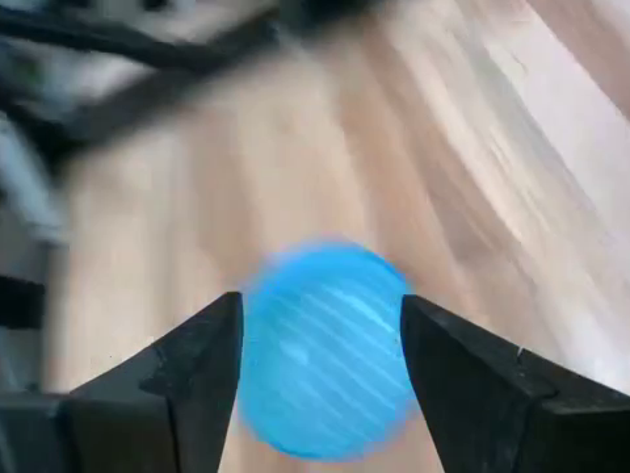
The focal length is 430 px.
- With respect to the gripper, is the table bowl @ (326, 347) located on the left or on the right?
= right
- Advance the TCP 0.1 metres along its approach direction: would it remain short of the table bowl @ (326, 347)?
= Yes
- Where does the table bowl @ (326, 347) lie vertically with respect to the gripper's line of approach, according to the wrist camera? (in meters) Digits only. Positive means down.
= +0.117
